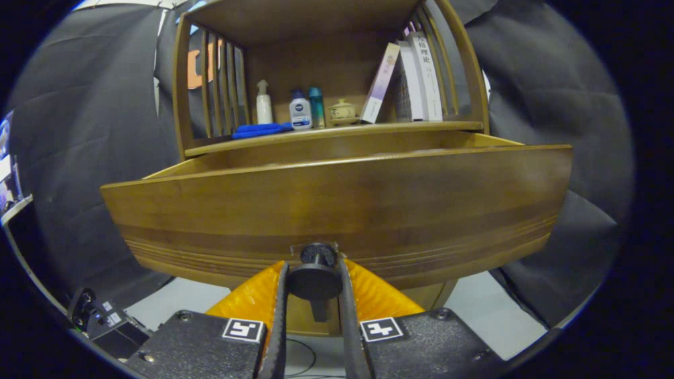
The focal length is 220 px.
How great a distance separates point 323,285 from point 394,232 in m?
0.07

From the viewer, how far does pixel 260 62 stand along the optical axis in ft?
1.86

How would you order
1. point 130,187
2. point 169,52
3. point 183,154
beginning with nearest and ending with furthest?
1. point 130,187
2. point 183,154
3. point 169,52

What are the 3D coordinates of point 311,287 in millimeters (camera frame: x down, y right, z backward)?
(67, -14, -118)

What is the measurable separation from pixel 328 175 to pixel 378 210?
0.147ft

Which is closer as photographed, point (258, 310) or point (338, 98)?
point (258, 310)

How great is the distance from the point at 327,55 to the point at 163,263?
0.72 m

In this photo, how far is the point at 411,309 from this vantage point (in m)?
0.09

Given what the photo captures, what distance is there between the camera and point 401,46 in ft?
1.36

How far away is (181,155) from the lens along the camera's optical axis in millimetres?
332

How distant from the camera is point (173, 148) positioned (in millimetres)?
922

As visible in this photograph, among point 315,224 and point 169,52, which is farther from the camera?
point 169,52

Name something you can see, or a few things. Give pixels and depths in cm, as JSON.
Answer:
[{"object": "cabinet", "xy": [325, 55], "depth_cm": 56.2}]

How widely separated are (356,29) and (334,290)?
755 millimetres

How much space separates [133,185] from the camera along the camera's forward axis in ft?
0.48

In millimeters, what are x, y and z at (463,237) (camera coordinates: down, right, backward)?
(47, 109, -161)

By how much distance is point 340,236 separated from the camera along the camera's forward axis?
159mm

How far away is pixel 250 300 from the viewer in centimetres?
9.0
